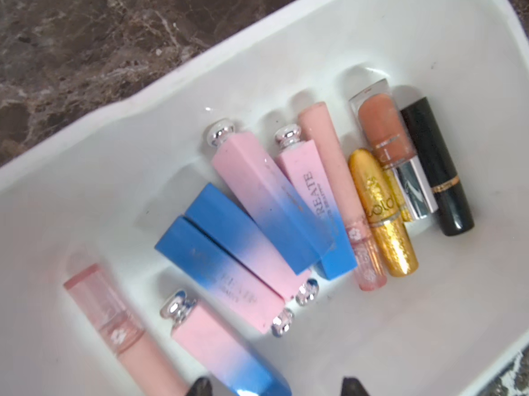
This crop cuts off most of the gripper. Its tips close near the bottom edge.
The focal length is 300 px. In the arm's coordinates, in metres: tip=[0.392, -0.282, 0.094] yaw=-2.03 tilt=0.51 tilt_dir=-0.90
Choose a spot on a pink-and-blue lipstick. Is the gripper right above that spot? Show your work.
Pink-and-blue lipstick: pixel (223, 355)
Spot straight below the gripper: (248, 324)
Offset right in the picture ≈ -0.013 m
Offset up in the picture ≈ -0.014 m
Picture right, in the arm's axes = (cos(yaw), sin(yaw)) = (cos(-2.03), sin(-2.03)) = (-0.443, -0.896)
Picture up, in the arm's axes = (-sin(yaw), cos(yaw)) = (0.896, -0.443)
Move = offset right * picture right + offset up * picture up = -0.013 * (-0.443, -0.896) + (-0.014) * (0.896, -0.443) = (-0.007, 0.018) m
Target = tip + move = (0.392, -0.282) + (-0.007, 0.018) = (0.385, -0.264) m
Length of the move = sqrt((-0.007)^2 + 0.018^2) = 0.019 m
Lined up (within 0.02 m)? 0.019 < 0.02, so yes
